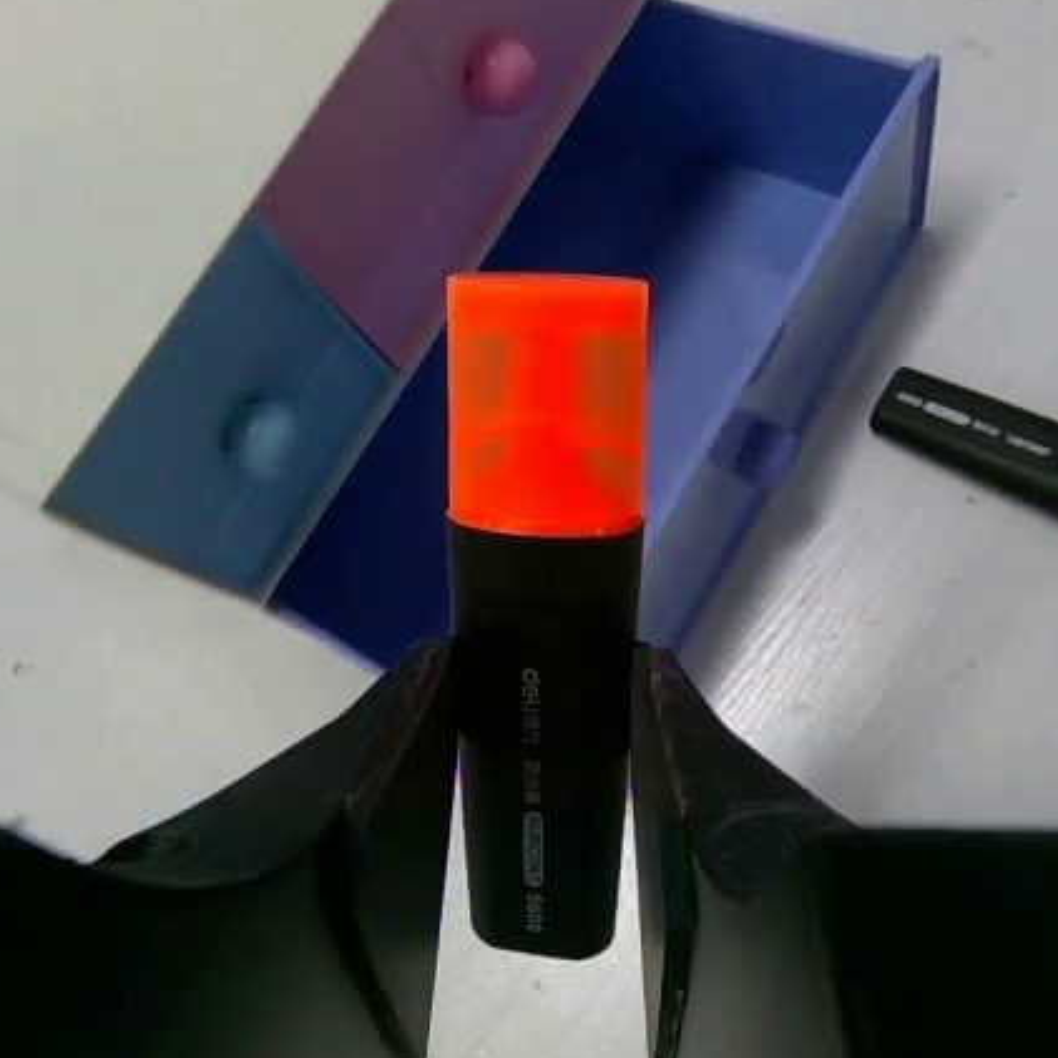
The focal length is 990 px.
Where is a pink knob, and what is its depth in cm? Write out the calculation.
Location: (503, 69)
Opposite edges: (491, 111), (510, 35)
Size in the image = sqrt((510 - 491)^2 + (111 - 35)^2) = 78 px
Physical size ≈ 1.9 cm
Depth = focal length * physical size / size in the image = 990 * 1.9 / 78 = 24.1 cm
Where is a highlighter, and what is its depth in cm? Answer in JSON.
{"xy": [546, 348], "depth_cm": 12.3}
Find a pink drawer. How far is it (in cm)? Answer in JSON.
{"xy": [425, 144], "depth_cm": 24.8}
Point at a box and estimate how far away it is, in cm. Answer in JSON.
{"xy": [134, 247], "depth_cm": 21.3}
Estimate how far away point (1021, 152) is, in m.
0.34
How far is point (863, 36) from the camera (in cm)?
36.7
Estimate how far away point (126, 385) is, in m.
0.20
